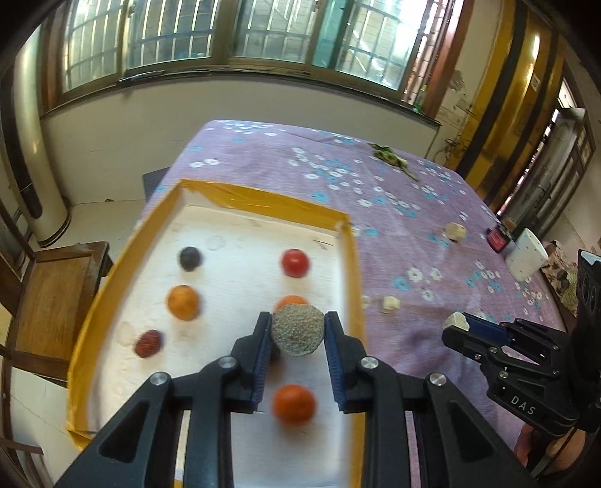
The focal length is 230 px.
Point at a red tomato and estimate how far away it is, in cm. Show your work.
Location: (295, 261)
Edges: (295, 248), (295, 277)
Apparent size = 277 − 248 = 29 px
True size ≈ 3.0 cm
Distance = focal length × true size ÷ apparent size = 230 × 3.0 ÷ 29 = 23.8 cm
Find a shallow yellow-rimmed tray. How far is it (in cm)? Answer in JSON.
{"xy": [240, 229], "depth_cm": 28.1}
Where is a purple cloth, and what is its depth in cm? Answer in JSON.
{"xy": [437, 277], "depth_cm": 30.3}
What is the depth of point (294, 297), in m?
0.206
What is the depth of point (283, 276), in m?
0.252
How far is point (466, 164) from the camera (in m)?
1.175
